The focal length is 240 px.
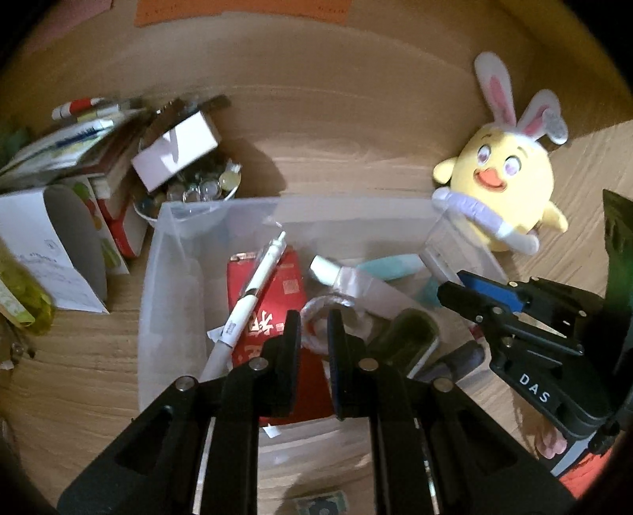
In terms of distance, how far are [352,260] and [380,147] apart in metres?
0.161

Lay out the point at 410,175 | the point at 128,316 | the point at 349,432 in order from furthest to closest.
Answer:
the point at 410,175 > the point at 128,316 > the point at 349,432

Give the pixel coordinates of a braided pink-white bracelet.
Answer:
(316, 312)

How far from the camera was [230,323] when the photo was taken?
0.452 feet

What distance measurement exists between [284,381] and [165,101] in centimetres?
26.2

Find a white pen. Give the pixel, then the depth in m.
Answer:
(253, 293), 0.151 m

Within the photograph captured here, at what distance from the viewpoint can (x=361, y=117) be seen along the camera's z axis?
9.84 inches

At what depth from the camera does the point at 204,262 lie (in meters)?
0.192

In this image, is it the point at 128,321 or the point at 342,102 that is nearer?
the point at 128,321

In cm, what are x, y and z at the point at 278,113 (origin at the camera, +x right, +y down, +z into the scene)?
(-4.0, -15.3, 22.4)

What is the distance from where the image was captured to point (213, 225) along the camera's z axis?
0.166 m

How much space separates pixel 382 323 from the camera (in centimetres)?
19.6

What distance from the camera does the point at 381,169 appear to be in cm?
31.6

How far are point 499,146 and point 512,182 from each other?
49 mm

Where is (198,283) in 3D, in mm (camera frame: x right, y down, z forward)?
(-98, 22, 185)

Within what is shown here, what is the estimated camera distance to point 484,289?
141mm

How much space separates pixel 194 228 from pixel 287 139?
0.504 feet

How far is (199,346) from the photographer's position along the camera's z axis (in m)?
0.154
